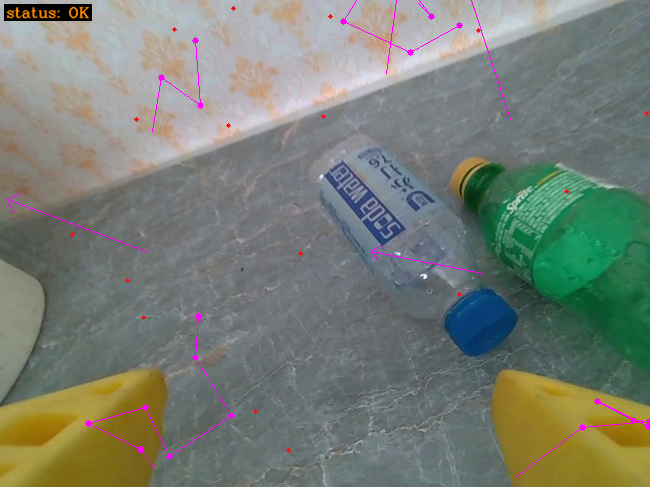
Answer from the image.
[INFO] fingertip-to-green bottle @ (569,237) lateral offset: 10.4 centimeters right.
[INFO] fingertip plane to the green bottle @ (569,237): 8.7 centimeters.
